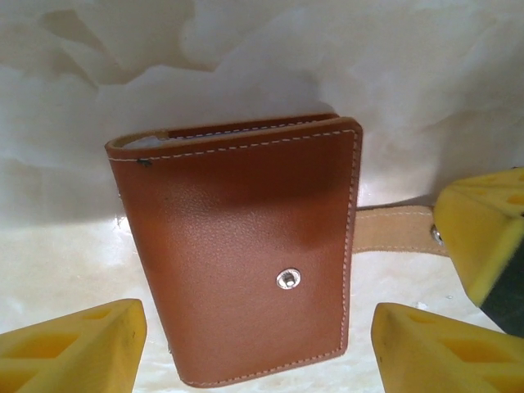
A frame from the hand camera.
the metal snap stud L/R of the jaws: right
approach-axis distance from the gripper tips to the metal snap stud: 21 millimetres
